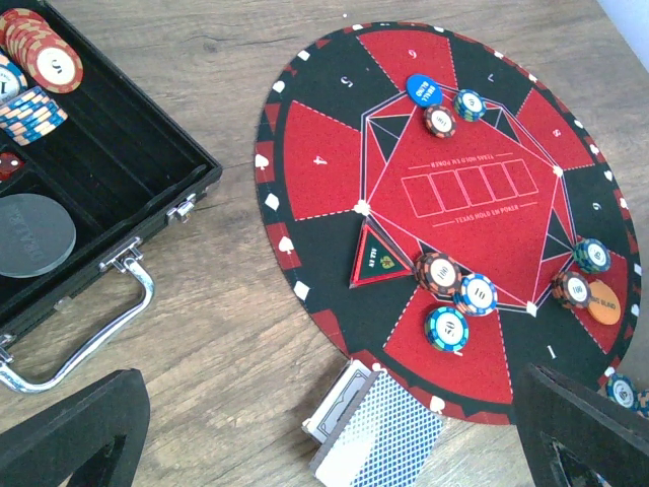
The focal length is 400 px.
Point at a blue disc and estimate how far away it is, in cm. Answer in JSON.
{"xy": [425, 89], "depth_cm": 47.0}
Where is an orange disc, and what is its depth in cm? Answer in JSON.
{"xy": [604, 301], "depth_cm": 44.2}
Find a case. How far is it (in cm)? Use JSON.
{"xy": [42, 56], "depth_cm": 30.3}
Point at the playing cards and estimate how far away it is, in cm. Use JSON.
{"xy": [380, 435], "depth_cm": 27.7}
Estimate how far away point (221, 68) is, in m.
0.395
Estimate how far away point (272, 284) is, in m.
0.332
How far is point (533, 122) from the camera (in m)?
0.522
